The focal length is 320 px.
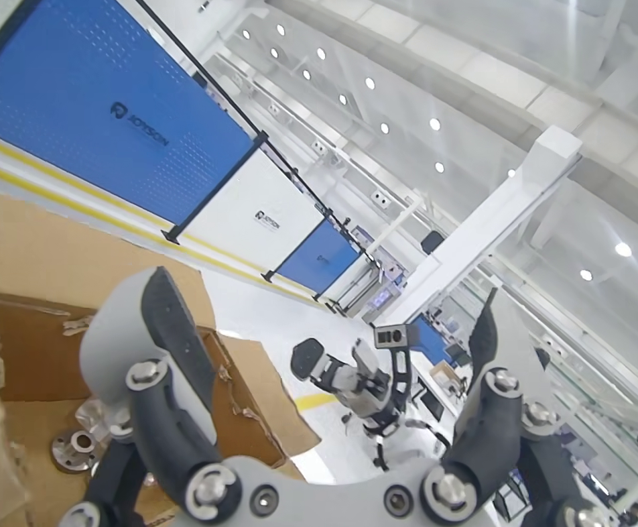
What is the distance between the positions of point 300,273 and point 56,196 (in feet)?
9.36

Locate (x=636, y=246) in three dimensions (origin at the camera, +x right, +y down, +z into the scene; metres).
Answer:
(7.022, -0.396, 6.472)

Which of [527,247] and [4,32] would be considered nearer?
[4,32]

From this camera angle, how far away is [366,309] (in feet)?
22.95

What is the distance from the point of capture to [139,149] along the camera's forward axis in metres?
2.11

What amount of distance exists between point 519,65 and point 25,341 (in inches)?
369.44

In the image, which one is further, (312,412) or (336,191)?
(336,191)

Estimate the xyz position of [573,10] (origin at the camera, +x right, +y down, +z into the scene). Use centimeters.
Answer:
(514.5, -517.4, 592.6)

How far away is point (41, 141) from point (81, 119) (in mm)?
246

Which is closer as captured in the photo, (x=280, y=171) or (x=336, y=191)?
(x=280, y=171)

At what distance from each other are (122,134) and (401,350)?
7.301 ft

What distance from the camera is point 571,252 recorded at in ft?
27.07

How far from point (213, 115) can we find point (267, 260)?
1.79m

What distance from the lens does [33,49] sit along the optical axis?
1498mm

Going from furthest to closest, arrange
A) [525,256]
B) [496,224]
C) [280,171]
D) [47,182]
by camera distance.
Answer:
[525,256]
[496,224]
[280,171]
[47,182]

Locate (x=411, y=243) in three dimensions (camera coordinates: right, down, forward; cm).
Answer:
(256.1, -56.4, 875.6)

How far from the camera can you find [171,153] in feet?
7.37

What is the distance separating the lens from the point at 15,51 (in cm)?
146.2

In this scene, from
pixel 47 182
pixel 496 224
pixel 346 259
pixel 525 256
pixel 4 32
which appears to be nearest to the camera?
pixel 4 32

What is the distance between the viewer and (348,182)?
9196mm

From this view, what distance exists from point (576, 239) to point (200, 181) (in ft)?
30.35

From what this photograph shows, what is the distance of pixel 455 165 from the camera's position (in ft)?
29.83

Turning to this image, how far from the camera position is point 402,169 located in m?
9.41
